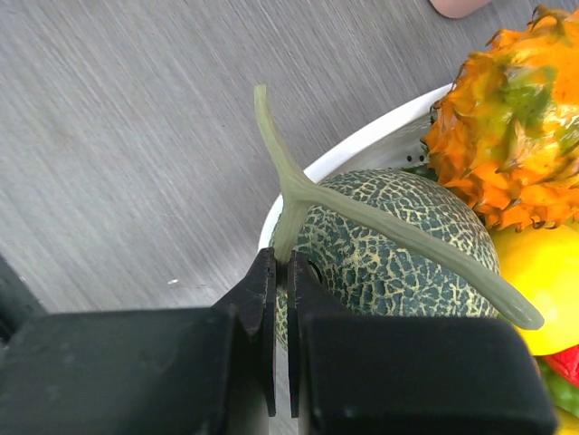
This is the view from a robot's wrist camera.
The estimated depth of the surface at x=22, y=182 from the camera is 272 mm.
Along the camera's viewing axis, the surface at x=457, y=123 is 175 mm out.
Going straight from the yellow fruit at x=543, y=272 to the orange pineapple at x=507, y=118 covers 90 mm.
Measured from the camera, the netted green melon at x=389, y=245 is 143 mm away.
